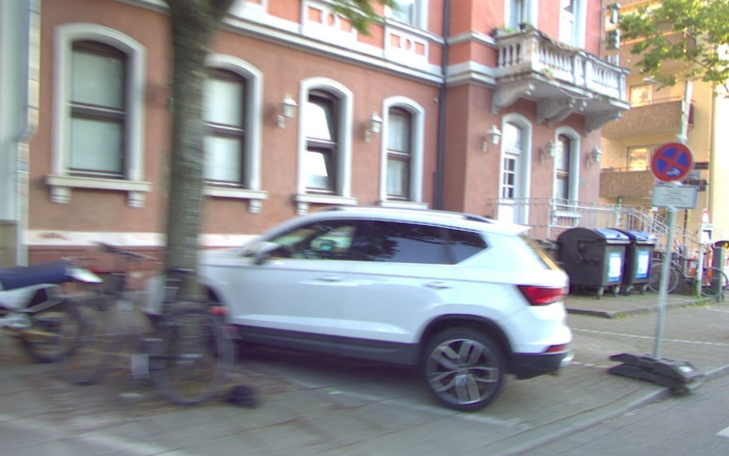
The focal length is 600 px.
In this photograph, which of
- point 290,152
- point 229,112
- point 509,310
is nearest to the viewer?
point 509,310

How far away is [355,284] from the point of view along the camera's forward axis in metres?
5.37

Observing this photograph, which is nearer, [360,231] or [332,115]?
[360,231]

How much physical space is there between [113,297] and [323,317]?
185cm

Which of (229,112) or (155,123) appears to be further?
(229,112)

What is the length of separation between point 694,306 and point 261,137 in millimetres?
9317

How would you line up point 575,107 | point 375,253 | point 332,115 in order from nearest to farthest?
point 375,253 < point 332,115 < point 575,107

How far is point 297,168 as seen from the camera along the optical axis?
37.5ft

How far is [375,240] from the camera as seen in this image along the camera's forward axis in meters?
5.44

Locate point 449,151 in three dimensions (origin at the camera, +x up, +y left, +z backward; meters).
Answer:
(1.72, -1.94, -14.37)

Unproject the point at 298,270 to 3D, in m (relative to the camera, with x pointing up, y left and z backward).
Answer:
(-0.38, 0.62, -5.53)

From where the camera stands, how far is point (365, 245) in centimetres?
541

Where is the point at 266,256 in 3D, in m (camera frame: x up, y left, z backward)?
(-0.26, 0.93, -5.59)

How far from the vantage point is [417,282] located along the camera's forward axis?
17.2 ft

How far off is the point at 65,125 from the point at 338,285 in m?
5.45

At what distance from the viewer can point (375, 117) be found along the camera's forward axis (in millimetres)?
12506

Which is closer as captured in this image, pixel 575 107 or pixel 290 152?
pixel 290 152

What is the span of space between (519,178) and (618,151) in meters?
16.6

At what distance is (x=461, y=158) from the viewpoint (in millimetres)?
14137

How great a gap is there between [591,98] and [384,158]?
657 cm

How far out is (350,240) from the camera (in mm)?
5472

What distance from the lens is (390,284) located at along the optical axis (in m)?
5.29

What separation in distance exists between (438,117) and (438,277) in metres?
9.69
